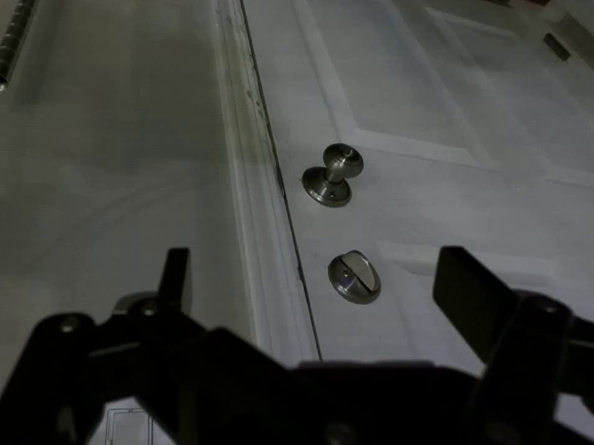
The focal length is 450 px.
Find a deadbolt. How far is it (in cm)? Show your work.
Location: (354, 277)
Edge pixels: (338, 256), (371, 302)
Apparent size = √((371 − 338)² + (302 − 256)²) = 57 px
Actual size ≈ 6.2 cm
Distance from the camera = focal length × actual size / apparent size = 450 × 6.2 / 57 = 48.9 cm
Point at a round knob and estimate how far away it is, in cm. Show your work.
Location: (342, 162)
Edge pixels: (324, 165), (362, 157)
Apparent size = √((362 − 324)² + (165 − 157)²) = 39 px
Actual size ≈ 4.7 cm
Distance from the camera = focal length × actual size / apparent size = 450 × 4.7 / 39 = 54.2 cm
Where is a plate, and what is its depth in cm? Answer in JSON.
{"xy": [129, 428], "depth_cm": 34.0}
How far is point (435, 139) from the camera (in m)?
0.774
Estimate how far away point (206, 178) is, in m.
0.545
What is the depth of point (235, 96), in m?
0.664
